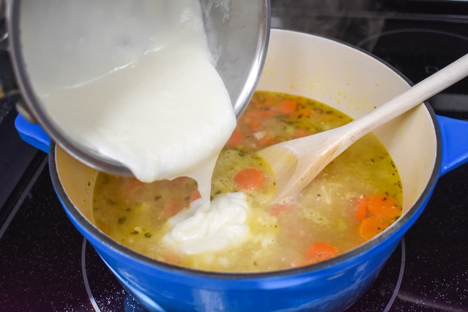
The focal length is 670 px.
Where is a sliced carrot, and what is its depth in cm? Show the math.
Pixel: (383, 206)
Endpoints: (367, 201), (401, 213)
Size in pixels = sqrt((401 - 367)^2 + (213 - 201)^2) = 36 px
Actual size: about 2.4 cm
Depth = focal length * actual size / size in pixels = 670 * 2.4 / 36 = 44.7 cm
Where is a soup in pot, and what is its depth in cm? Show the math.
Pixel: (252, 192)
Endpoints: (97, 224), (397, 175)
Size in pixels = sqrt((397 - 97)^2 + (224 - 175)^2) = 304 px
Actual size: about 20.5 cm
Depth = focal length * actual size / size in pixels = 670 * 20.5 / 304 = 45.2 cm
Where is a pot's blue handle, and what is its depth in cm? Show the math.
Pixel: (32, 133)
Endpoints: (15, 119), (48, 148)
Size in pixels = sqrt((48 - 15)^2 + (148 - 119)^2) = 44 px
Actual size: about 2.7 cm
Depth = focal length * actual size / size in pixels = 670 * 2.7 / 44 = 41.1 cm
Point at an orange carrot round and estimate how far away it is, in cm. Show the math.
Pixel: (372, 227)
Endpoints: (358, 232), (390, 220)
Size in pixels = sqrt((390 - 358)^2 + (232 - 220)^2) = 34 px
Actual size: about 2.2 cm
Depth = focal length * actual size / size in pixels = 670 * 2.2 / 34 = 43.4 cm
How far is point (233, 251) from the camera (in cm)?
42.0
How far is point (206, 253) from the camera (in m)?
0.419
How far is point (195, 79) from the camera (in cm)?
41.4
